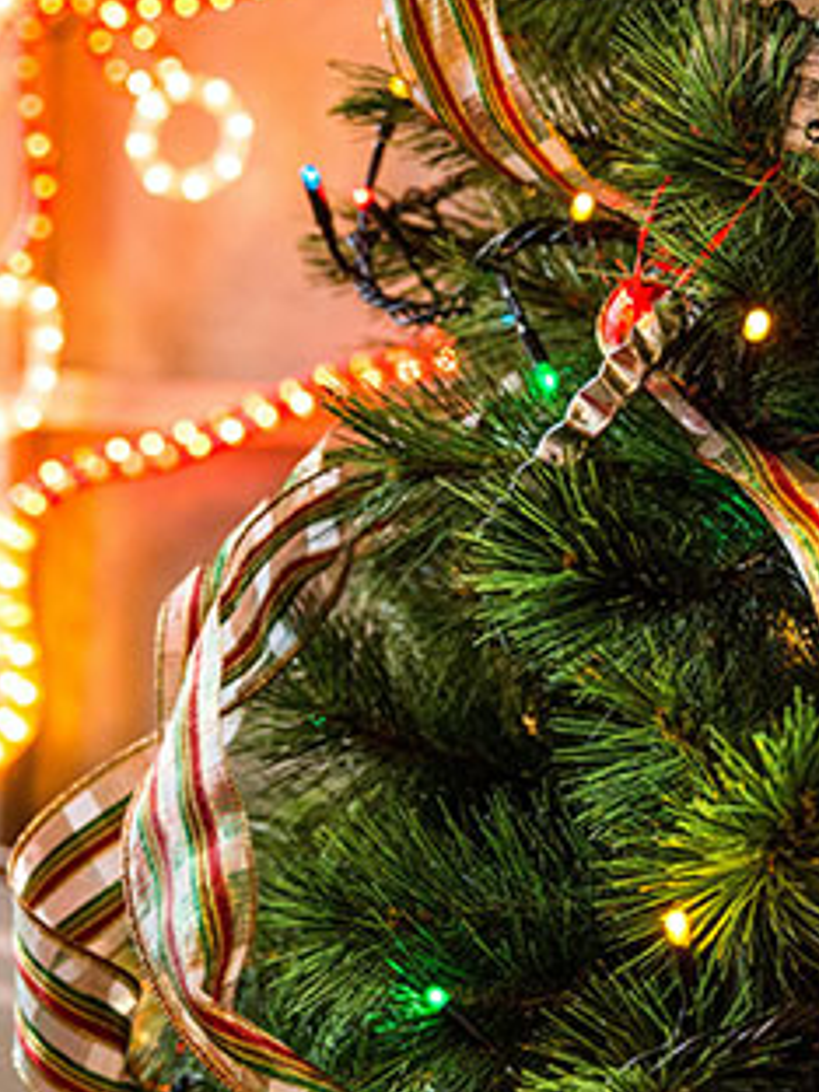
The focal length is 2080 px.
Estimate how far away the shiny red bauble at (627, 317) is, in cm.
60.8
